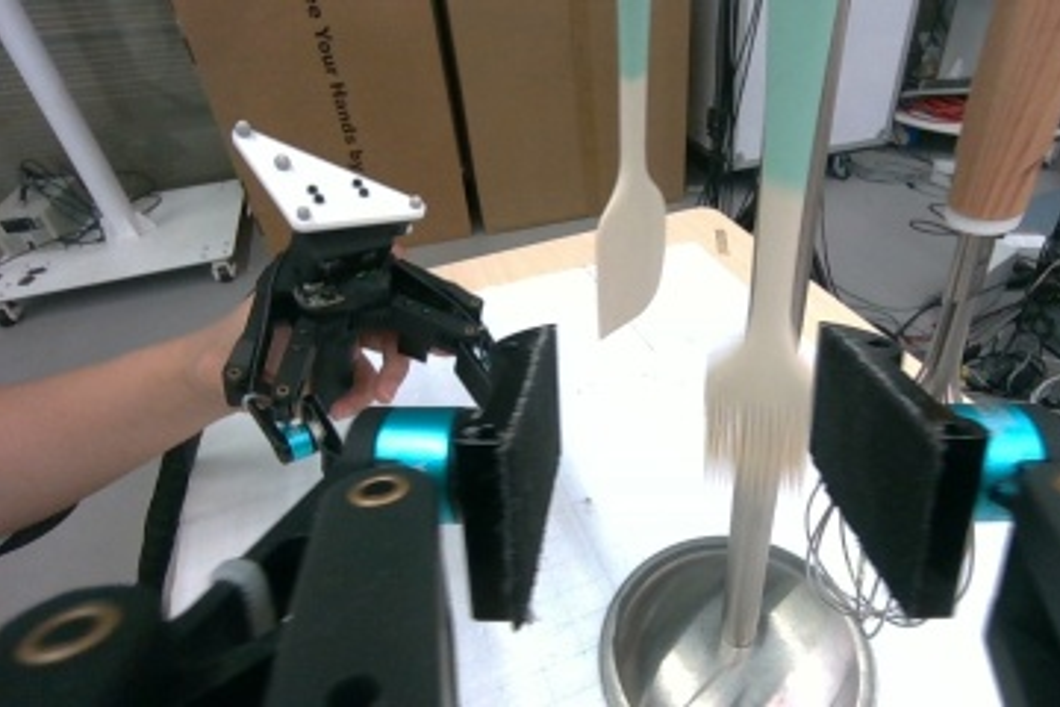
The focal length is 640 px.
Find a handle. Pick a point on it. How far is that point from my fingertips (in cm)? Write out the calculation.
Where the fingertips would meet: at (671, 390), depth: about 11.2 cm
Handle: at (1008, 86), depth: about 12.9 cm
Ahead = object depth - fingertip depth = 12.9 - 11.2 = 1.7 cm
Right of the fingertips: about 7.0 cm
Down from the fingertips: about -6.0 cm
Total distance = sqrt(ahead^2 + right^2 + down^2) = sqrt(1.7^2 + 7.0^2 + (-6.0)^2) = 9.4 cm
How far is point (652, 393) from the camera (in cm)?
52.7
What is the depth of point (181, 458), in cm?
47.5
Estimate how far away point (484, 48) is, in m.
1.860
